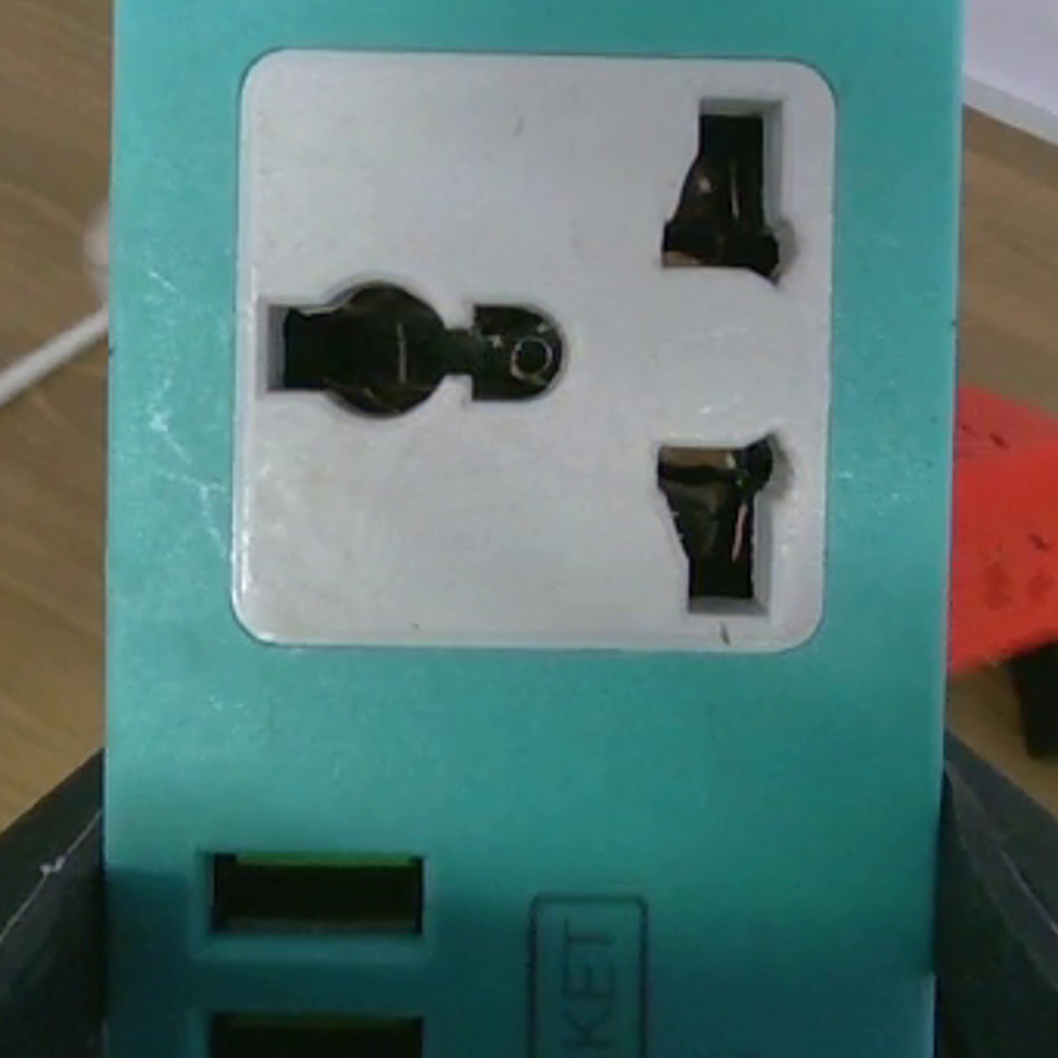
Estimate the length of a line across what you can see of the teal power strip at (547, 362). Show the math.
Physical size ≈ 5.0 cm
Edges: (117, 355), (952, 370)
Size in pixels = √((952 − 117)² + (370 − 355)²) = 835 px
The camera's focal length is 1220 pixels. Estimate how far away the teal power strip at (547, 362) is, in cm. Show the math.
Depth = focal length × physical size ÷ size in pixels = 1220 × 5.0 ÷ 835 = 7.3 cm
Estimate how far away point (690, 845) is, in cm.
7.4
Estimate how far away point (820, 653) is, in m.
0.074
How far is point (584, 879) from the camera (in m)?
0.073
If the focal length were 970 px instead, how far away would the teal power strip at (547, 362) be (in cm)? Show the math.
Depth = focal length × physical size ÷ size in pixels = 970 × 5.0 ÷ 835 = 5.8 cm
